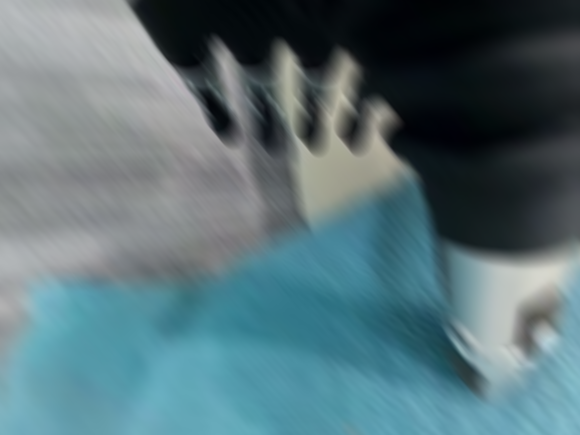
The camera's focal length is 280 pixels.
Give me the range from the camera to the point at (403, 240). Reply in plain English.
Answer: About 10.7 centimeters.
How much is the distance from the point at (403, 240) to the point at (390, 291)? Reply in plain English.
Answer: The distance is about 2.1 centimeters.
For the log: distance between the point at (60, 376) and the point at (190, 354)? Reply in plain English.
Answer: About 8.0 centimeters apart.
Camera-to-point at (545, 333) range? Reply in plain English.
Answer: 6.0 centimeters, roughly.
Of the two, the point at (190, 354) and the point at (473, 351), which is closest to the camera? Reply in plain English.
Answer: the point at (473, 351)
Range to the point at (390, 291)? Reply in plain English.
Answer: It's about 10.0 centimeters away.
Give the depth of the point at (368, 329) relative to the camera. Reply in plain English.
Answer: I'd say 9.5 centimeters.
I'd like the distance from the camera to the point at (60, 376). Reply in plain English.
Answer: That's 14.1 centimeters.
